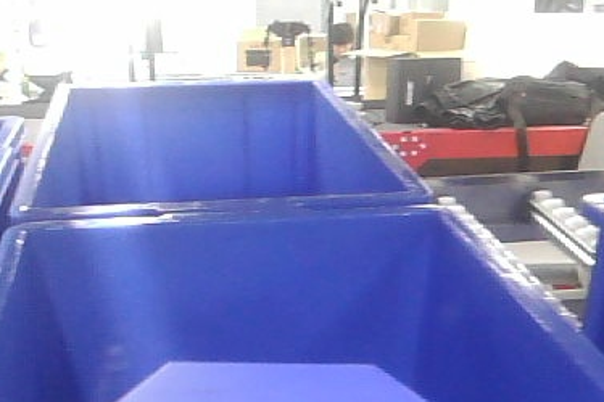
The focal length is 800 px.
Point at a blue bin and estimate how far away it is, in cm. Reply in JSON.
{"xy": [152, 148], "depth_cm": 107.0}
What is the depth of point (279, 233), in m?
0.632
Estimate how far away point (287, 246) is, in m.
0.636
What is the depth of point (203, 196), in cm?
109.0
